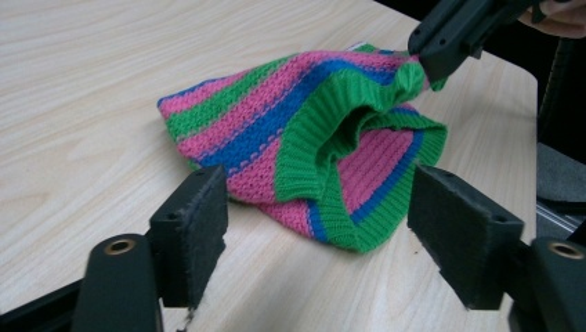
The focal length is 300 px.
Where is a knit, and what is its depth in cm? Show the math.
Location: (308, 125)
Edge pixels: (284, 58), (340, 247)
Size in the image = √((340 − 284)² + (247 − 58)²) = 197 px
Real size ≈ 10.3 cm
Distance from the camera = focal length × real size / size in the image = 300 × 10.3 / 197 = 15.7 cm
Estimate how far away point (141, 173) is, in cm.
16.6
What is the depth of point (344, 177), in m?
0.190
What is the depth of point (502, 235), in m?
0.064
